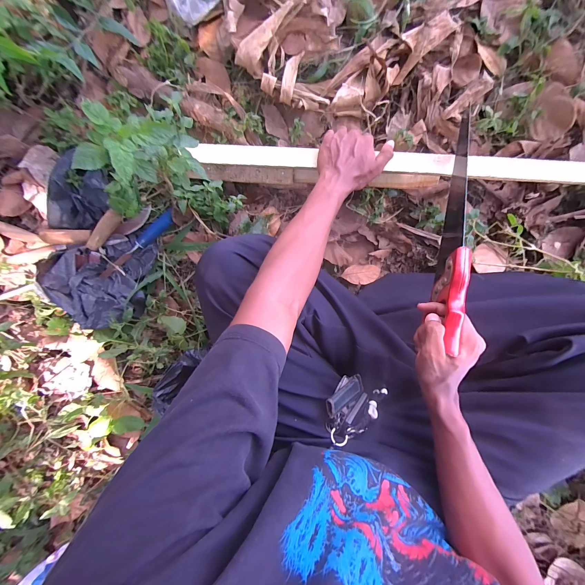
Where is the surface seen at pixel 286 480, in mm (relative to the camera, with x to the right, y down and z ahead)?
(-6, 174, 247)

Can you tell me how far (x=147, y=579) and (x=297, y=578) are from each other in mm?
123

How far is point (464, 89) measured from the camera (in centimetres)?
48.4

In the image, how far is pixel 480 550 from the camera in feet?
0.98

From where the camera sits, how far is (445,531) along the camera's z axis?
33.3 cm

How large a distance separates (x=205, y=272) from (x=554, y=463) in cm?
50.8

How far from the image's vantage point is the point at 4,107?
1.534 ft

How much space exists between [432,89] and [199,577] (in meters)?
0.68

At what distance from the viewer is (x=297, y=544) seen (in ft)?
0.73

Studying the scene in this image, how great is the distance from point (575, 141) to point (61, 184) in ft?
2.95

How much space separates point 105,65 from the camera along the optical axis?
51.6 cm

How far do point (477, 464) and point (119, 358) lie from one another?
59.2 cm

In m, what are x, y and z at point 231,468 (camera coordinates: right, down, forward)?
(-0.045, 0.130, 0.199)

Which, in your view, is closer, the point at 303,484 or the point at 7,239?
the point at 303,484

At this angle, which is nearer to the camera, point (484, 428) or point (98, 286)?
point (484, 428)

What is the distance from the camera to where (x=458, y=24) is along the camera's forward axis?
0.45 meters

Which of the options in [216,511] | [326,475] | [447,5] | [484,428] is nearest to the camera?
[216,511]

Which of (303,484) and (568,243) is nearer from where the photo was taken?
(303,484)

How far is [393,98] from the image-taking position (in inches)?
20.14

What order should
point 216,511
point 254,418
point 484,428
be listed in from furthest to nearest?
point 484,428
point 254,418
point 216,511

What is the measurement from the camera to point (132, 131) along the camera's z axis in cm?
32.3

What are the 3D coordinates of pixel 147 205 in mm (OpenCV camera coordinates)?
(-273, -165, 506)

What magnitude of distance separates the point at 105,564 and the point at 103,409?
46.1 centimetres
